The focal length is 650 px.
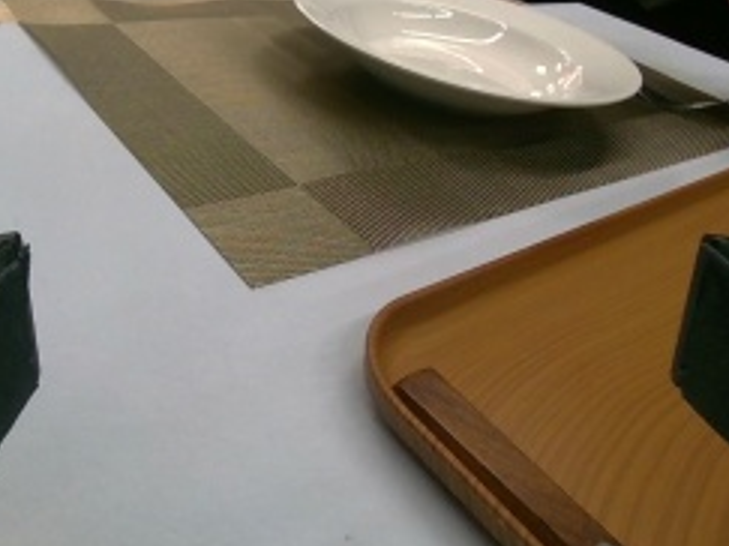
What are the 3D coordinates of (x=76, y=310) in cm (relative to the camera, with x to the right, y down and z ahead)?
(-8.8, 1.2, 19.0)

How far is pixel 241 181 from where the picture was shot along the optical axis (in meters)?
0.270

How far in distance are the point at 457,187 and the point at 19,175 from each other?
0.627 ft

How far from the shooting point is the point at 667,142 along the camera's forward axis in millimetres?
427

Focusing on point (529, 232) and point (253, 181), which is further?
point (529, 232)

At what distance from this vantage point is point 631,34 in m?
0.653

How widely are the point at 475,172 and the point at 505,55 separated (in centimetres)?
16.8

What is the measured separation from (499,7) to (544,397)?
1.193ft

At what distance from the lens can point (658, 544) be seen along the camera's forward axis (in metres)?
0.175

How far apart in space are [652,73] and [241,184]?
41.8 cm

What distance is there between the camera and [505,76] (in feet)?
1.434

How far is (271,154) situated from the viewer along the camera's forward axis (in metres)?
0.295

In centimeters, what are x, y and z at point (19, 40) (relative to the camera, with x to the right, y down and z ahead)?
(-18.9, -12.7, 33.1)

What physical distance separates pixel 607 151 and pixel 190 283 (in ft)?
0.910

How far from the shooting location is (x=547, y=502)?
161 mm

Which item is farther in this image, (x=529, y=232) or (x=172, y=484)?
(x=529, y=232)

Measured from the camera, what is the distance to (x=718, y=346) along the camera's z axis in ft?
0.297

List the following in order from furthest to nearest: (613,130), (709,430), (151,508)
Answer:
1. (613,130)
2. (709,430)
3. (151,508)

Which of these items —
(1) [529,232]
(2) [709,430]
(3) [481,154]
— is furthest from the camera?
(3) [481,154]

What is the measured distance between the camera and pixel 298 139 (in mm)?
312

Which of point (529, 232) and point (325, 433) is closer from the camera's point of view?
point (325, 433)

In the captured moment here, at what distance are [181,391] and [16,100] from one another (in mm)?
188

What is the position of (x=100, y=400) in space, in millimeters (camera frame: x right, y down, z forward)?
(-71, 34, 168)
